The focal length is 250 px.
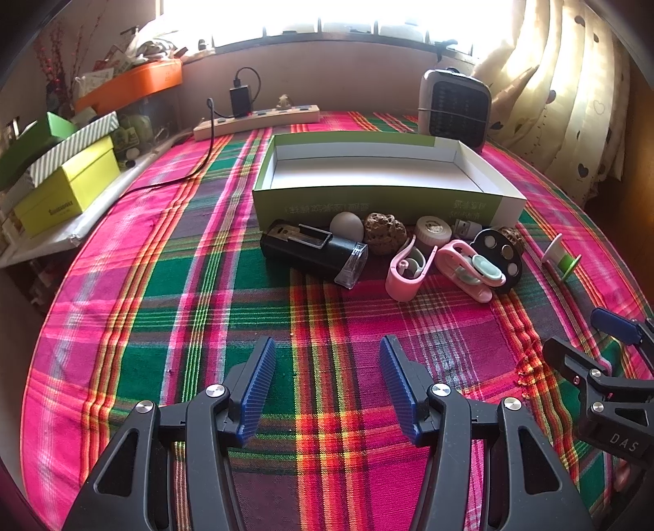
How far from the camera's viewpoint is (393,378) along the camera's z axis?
94 millimetres

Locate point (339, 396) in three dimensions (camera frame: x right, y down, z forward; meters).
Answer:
(0.006, 0.056, 0.109)

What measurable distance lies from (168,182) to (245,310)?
0.247 metres

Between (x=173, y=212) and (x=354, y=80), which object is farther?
(x=354, y=80)

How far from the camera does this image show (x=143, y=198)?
24.8cm

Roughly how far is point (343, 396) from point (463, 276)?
0.106 meters

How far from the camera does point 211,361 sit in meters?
0.120

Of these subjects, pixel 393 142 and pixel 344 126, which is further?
pixel 344 126

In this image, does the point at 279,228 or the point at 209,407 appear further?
the point at 279,228

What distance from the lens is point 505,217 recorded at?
0.182 m

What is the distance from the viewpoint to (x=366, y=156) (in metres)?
0.283

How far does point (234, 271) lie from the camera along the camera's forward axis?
163mm

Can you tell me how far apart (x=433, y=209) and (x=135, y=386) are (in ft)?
0.784

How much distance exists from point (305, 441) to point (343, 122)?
495 millimetres

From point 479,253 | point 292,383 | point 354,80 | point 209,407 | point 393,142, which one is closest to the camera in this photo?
point 209,407

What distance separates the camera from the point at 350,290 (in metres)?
0.152

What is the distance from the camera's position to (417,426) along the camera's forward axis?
6.5 cm

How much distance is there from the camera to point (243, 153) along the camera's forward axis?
1.020 ft

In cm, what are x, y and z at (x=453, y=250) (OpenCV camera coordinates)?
(8.0, -1.7, 14.4)

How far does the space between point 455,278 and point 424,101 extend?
0.304 metres

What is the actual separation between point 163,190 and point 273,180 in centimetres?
15.1

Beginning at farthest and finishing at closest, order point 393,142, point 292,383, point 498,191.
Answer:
point 393,142 → point 498,191 → point 292,383

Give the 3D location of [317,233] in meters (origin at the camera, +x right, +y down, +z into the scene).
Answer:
(-0.005, -0.026, 0.151)
